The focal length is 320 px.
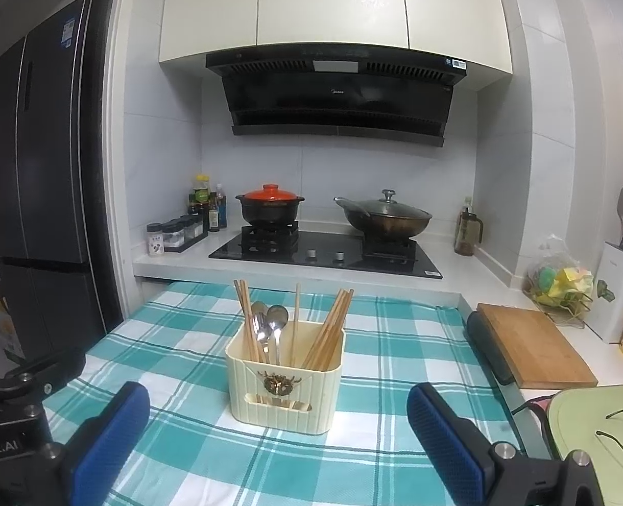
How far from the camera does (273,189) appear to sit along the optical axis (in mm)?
1120

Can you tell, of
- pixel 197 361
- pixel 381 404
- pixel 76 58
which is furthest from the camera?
pixel 76 58

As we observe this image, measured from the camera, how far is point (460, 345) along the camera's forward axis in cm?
66.4

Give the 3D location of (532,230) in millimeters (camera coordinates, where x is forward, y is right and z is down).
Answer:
(820, 707, -94)

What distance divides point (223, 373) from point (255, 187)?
1027 millimetres

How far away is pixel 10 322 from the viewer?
3.800 ft

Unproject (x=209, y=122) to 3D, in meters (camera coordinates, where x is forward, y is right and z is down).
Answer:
(1.342, -0.464, -0.632)

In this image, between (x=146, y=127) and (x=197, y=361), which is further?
(x=146, y=127)

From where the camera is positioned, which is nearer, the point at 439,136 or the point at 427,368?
the point at 427,368

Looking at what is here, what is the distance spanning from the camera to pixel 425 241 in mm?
1354

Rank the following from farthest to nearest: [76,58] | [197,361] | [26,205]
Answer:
1. [26,205]
2. [76,58]
3. [197,361]

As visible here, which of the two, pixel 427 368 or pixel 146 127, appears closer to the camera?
pixel 427 368

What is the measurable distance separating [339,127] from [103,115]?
0.87m

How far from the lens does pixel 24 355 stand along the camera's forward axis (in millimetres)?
1222

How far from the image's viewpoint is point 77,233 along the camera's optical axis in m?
0.86

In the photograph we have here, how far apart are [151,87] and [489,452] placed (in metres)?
1.24

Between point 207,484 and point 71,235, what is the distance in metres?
0.98

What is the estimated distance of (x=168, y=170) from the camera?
1.11 meters

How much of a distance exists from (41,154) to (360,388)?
4.212 feet

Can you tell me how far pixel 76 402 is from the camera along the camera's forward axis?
0.39 metres

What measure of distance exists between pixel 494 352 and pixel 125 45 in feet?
4.25

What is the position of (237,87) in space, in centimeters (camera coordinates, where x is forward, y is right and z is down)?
(109.2, -26.9, -66.1)

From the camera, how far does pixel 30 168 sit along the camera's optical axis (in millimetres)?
826
